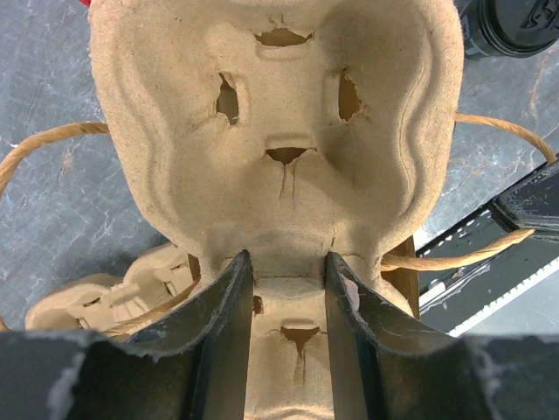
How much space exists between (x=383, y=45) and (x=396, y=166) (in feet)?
0.123

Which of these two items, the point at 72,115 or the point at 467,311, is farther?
the point at 467,311

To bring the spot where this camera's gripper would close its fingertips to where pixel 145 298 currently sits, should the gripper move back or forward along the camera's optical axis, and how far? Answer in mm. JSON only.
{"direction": "forward", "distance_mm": 253}

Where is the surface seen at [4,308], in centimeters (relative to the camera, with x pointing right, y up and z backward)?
(-33.1, -11.8, -46.4)

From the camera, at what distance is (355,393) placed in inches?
2.74

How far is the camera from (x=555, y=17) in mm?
337

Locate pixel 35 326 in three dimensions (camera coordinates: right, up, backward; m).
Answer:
(-0.252, -0.120, -0.396)

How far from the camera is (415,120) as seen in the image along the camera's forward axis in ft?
0.362

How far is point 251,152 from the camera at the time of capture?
0.161m

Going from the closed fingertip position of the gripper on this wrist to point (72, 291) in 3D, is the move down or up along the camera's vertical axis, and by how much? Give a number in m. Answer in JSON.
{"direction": "down", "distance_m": 0.064}

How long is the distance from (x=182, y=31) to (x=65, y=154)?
1.249 ft

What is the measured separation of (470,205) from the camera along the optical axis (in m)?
0.470

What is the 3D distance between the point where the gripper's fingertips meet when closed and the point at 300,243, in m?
0.012

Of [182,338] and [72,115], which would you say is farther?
[72,115]

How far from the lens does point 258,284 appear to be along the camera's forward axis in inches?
5.82

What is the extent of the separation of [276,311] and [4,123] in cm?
42.9

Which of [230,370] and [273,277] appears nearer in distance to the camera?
[230,370]

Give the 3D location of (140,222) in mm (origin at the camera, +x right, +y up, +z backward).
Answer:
(-165, -15, -454)

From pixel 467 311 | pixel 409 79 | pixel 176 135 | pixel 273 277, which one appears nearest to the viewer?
pixel 409 79

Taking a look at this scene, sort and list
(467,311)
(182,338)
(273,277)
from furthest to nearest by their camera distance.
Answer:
(467,311)
(273,277)
(182,338)

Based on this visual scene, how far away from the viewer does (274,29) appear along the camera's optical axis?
138mm

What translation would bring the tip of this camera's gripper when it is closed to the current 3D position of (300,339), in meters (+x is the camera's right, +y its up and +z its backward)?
(0.005, -0.039, -0.022)

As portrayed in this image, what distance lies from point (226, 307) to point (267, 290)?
5.9cm

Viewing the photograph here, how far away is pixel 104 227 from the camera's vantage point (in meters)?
0.453

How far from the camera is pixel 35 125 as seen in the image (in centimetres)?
43.0

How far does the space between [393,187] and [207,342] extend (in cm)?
8.6
